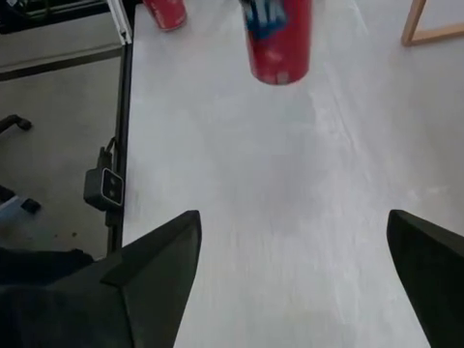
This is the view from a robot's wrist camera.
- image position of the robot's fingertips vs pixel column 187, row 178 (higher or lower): lower
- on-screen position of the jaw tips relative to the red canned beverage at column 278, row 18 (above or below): below
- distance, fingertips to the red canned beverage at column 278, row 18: 21.9 centimeters
